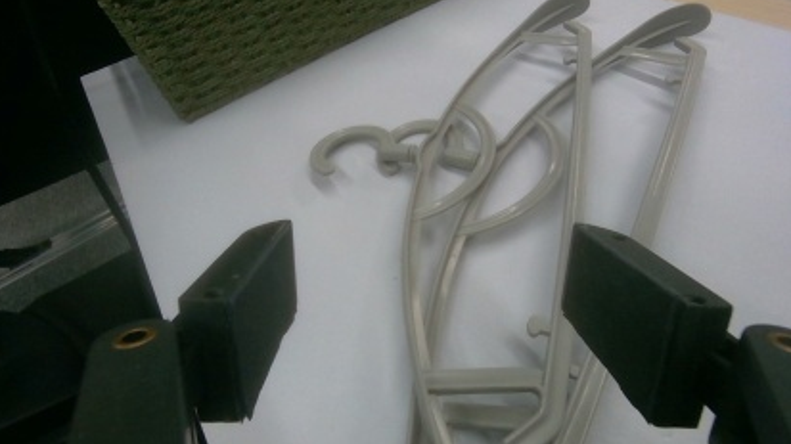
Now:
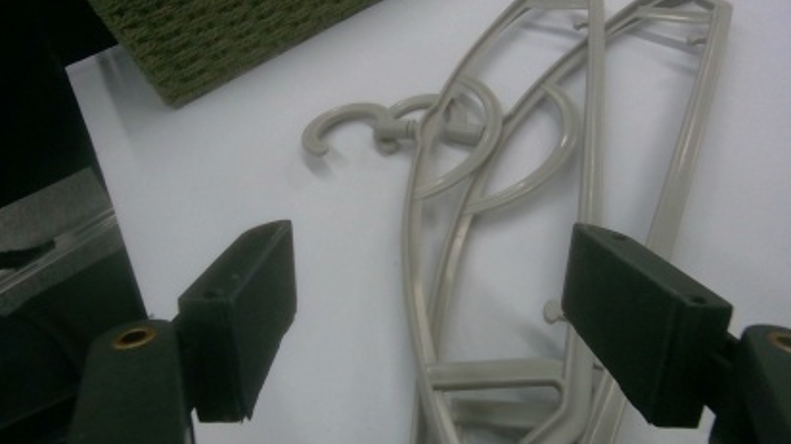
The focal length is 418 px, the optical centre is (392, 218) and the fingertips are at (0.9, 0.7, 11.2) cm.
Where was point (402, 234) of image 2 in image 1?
[401, 252]
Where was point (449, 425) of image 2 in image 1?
[441, 426]
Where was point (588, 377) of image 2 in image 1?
[564, 385]
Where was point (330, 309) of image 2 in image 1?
[332, 318]
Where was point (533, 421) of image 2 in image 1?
[514, 424]
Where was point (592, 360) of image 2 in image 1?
[568, 369]
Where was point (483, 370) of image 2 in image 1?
[473, 377]
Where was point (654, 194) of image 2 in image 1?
[630, 220]
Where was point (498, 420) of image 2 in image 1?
[485, 421]
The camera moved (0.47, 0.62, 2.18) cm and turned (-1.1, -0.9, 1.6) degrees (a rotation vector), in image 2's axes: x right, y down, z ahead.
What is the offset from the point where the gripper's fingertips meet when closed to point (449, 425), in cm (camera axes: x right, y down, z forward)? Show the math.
Same point in image 1: (441, 426)
Lens distortion: small
Corrected for the turn = (441, 426) rotated by (1.1, 0.9, -1.6) degrees = (453, 415)
Disparity in y = 415 − 425 = -10 px
Pixels from centre = 415 − 218 = 197 px
Depth = (focal length × move down − pixels from centre × move ahead) ÷ disparity = (418 × 0.62 − 197 × 2.18) ÷ (-10) = (259.16 − 429.46) ÷ (-10) = -170.3 ÷ (-10) = 17.0 cm
Right of the camera = (x − centre x) × depth ÷ focal length = (449 − 392) × 17.0 ÷ 418 = 2.3 cm
Down from the camera = (y − centre y) × depth ÷ focal length = (425 − 218) × 17.0 ÷ 418 = 8.4 cm
From the fingertips = (right, down, depth) − fingertips = (2.3, 8.4, 17.0) − (0.9, 0.7, 11.2) = (1.4, 7.7, 5.8) cm
Between the fingers? no
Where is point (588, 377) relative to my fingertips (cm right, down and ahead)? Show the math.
Same point in image 1: (564, 385)
Lens distortion: small
Corrected for the turn = (564, 385) rotated by (1.1, 0.9, -1.6) degrees = (575, 372)
Disparity in x = 575 − 588 = -13 px
Pixels from centre = 575 − 392 = 183 px
Depth = (focal length × move right − pixels from centre × move ahead) ÷ disparity = (418 × 0.47 − 183 × 2.18) ÷ (-13) = (196.46 − 398.94) ÷ (-13) = -202.48 ÷ (-13) = 15.6 cm
Right of the camera = (x − centre x) × depth ÷ focal length = (588 − 392) × 15.6 ÷ 418 = 7.3 cm
Down from the camera = (y − centre y) × depth ÷ focal length = (377 − 218) × 15.6 ÷ 418 = 5.9 cm
From the fingertips = (right, down, depth) − fingertips = (7.3, 5.9, 15.6) − (0.9, 0.7, 11.2) = (6.4, 5.2, 4.4) cm
Between the fingers? no
